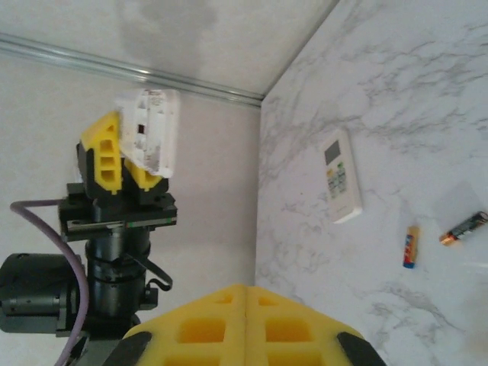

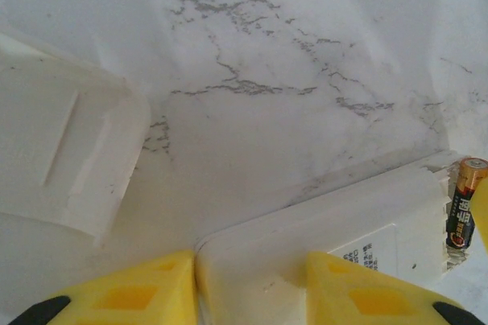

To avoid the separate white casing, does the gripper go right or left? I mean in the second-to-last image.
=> right
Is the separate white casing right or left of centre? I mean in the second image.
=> left
